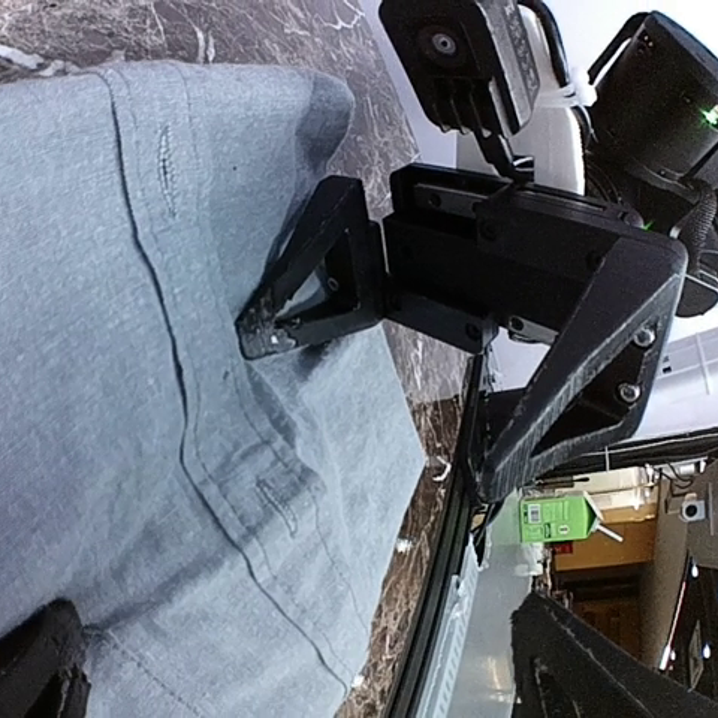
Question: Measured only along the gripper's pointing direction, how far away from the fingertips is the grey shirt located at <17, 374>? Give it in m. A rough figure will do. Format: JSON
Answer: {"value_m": 0.01}

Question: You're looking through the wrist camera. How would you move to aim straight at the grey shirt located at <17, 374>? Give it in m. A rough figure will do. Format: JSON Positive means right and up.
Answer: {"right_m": -0.05, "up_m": 0.05}

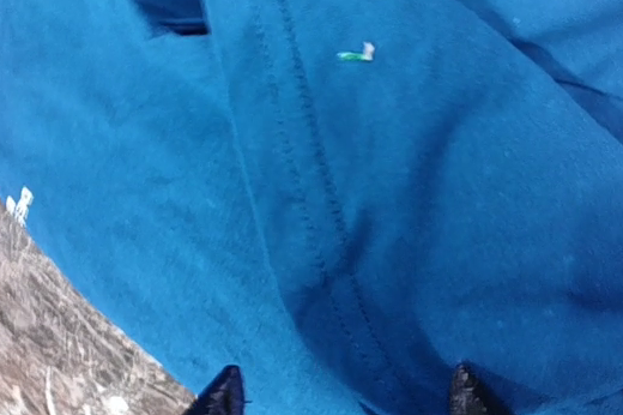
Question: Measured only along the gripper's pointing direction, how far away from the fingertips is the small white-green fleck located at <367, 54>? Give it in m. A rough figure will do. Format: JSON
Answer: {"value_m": 0.04}

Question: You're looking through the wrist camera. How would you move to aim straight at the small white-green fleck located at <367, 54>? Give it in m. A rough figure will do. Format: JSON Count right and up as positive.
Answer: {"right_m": 0.00, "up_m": 0.07}

